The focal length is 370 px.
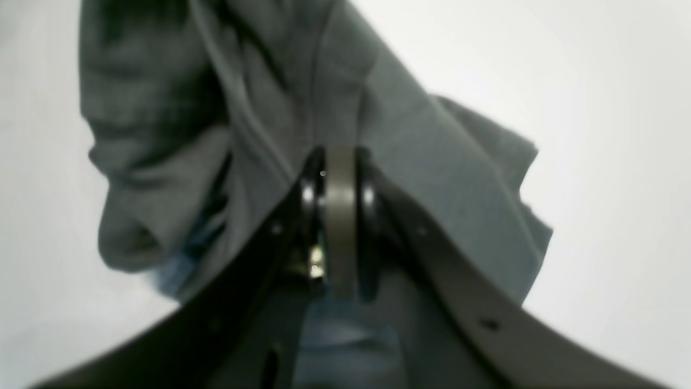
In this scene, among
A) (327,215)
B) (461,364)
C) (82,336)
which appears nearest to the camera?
(461,364)

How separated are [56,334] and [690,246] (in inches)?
13.39

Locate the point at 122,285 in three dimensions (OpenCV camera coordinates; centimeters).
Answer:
(-10.8, 4.4, 17.5)

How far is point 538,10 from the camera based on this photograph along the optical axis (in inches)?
8.39

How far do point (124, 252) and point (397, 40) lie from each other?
17.0 cm

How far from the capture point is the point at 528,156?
20.3 centimetres

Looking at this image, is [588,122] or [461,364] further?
[588,122]

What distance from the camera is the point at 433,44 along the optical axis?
0.204m

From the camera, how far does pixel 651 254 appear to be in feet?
0.676

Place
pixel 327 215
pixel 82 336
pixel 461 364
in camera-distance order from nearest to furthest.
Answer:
pixel 461 364, pixel 327 215, pixel 82 336

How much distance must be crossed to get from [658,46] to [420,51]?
148 mm

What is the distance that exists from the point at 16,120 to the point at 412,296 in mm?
212

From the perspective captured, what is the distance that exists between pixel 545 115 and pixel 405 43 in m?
0.090

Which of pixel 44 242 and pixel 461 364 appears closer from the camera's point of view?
pixel 461 364

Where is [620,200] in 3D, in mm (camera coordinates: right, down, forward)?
(157, 3, 208)

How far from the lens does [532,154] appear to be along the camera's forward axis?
204mm

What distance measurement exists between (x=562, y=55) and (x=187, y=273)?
0.782ft

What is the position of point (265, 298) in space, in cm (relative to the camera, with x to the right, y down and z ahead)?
(-1.4, 1.8, 6.4)

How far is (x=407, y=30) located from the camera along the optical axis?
0.203 m

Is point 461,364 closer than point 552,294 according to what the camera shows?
Yes

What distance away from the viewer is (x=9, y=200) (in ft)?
0.571

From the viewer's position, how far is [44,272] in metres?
0.173

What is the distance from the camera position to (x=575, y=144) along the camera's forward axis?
0.683 feet
